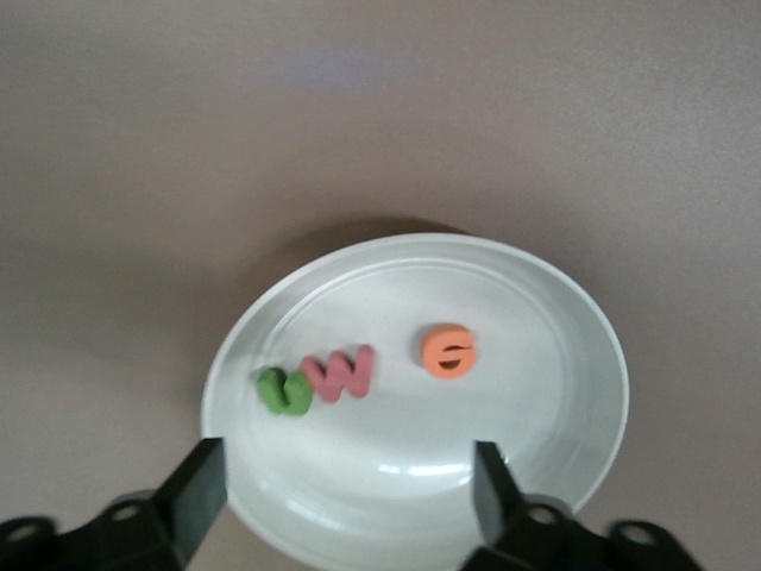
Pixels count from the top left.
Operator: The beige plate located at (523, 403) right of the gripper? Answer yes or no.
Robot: Yes.
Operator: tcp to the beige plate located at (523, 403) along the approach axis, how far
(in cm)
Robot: Roughly 7 cm ahead of the tips.
